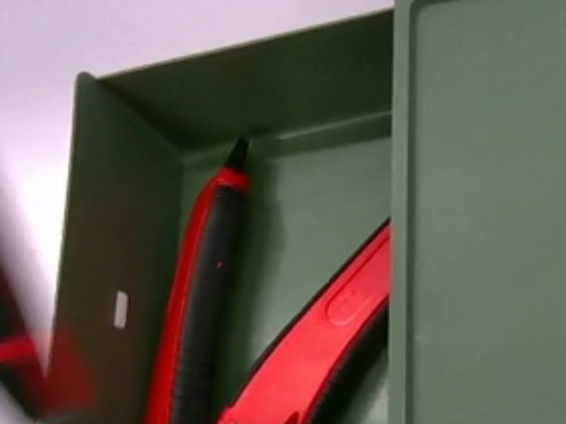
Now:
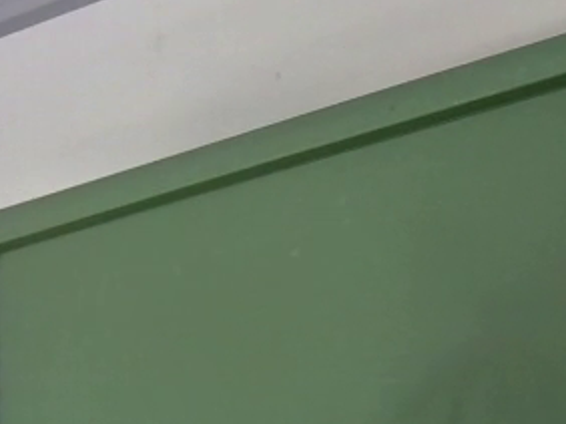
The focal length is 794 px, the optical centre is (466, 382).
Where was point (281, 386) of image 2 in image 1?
out of view
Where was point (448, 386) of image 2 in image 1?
out of view
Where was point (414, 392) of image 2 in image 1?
out of view
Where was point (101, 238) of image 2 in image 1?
out of view
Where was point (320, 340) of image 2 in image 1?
out of view
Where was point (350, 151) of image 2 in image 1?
out of view
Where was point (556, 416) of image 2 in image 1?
out of view
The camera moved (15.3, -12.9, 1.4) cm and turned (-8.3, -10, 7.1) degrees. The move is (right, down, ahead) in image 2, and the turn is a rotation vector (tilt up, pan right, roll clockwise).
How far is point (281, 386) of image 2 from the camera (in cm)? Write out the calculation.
Same point in image 1: out of view, so can't triangulate
Depth by eye: about 19.2 cm
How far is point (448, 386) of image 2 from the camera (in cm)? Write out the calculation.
Same point in image 1: out of view, so can't triangulate
Depth by eye: about 17.5 cm
